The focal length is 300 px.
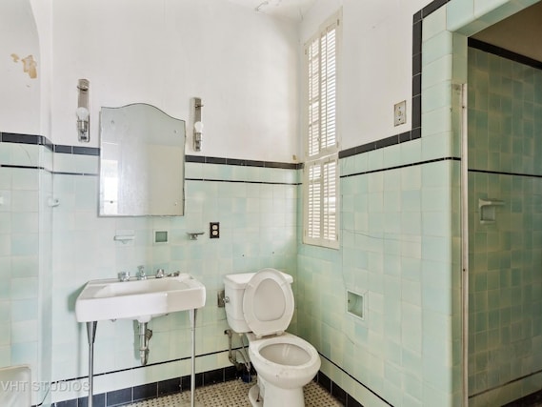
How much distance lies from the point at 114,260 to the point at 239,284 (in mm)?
835

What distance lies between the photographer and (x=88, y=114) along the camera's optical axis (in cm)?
187

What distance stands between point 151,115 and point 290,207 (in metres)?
1.27

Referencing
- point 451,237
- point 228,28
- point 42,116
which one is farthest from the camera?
point 228,28

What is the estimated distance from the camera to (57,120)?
6.02 ft

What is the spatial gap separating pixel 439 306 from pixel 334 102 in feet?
4.70

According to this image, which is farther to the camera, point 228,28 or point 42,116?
point 228,28

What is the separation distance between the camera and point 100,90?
6.37 feet

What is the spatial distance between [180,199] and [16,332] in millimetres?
1159

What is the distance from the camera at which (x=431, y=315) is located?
1.45 metres

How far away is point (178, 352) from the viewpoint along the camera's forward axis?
2.13 metres

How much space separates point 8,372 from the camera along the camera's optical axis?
1529 mm

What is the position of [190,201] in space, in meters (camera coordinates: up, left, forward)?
(0.01, 0.59, 2.18)

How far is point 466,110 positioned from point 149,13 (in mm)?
2057

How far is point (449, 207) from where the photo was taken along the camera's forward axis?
1.39 m

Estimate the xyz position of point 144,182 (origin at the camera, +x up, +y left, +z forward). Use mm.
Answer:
(143, 867, 2045)

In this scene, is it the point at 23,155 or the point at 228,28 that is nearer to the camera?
the point at 23,155

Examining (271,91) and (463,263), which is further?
(271,91)

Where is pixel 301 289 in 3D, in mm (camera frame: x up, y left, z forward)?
(-704, -247, 2510)

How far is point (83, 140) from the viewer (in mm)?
1888

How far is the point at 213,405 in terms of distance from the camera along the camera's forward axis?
1990mm

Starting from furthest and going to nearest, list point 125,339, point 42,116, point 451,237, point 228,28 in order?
point 228,28 > point 125,339 > point 42,116 > point 451,237

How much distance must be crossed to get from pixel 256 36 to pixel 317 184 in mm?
1290
